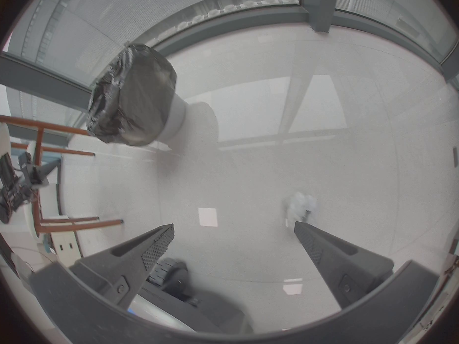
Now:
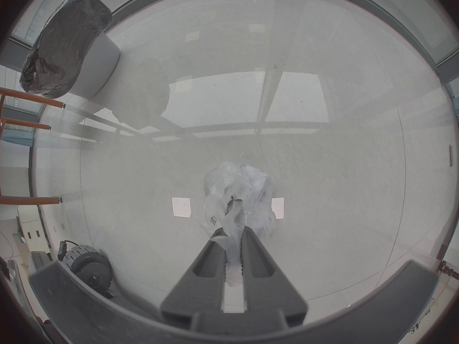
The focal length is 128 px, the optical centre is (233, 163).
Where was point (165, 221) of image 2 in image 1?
[255, 232]
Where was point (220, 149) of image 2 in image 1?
[291, 190]
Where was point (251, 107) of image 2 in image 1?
[306, 166]
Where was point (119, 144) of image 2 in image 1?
[214, 185]
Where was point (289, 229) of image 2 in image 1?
[326, 230]
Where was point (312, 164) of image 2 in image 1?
[338, 195]
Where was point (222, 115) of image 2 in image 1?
[291, 171]
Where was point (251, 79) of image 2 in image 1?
[305, 147]
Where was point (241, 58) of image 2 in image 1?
[298, 131]
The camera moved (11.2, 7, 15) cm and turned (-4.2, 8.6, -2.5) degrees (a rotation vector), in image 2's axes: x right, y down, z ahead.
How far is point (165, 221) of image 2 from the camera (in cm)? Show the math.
Match in image 1: (255, 232)
Lens distortion: too large to triangulate
Estimated depth ≈ 17.9 cm
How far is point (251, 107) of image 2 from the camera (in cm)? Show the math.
Match in image 1: (306, 166)
Lens distortion: too large to triangulate
Estimated depth ≈ 16.7 cm
